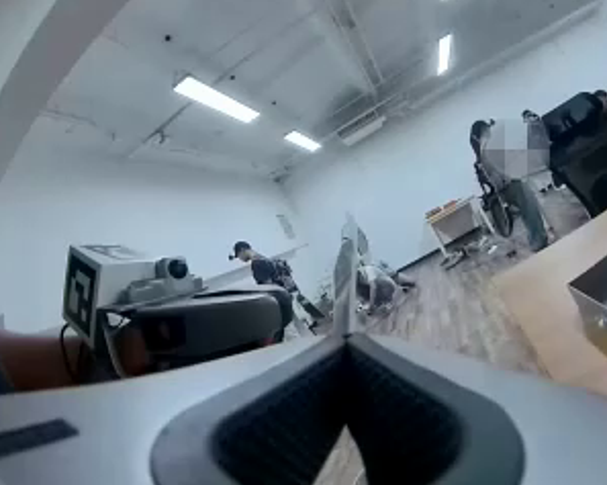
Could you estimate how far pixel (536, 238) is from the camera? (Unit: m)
2.88
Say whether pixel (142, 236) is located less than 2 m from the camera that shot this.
No.
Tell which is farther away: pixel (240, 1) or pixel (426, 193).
pixel (426, 193)
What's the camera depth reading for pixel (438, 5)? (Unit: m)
3.30
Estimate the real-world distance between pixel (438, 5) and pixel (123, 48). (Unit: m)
4.09
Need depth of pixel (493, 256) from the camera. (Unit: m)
3.56
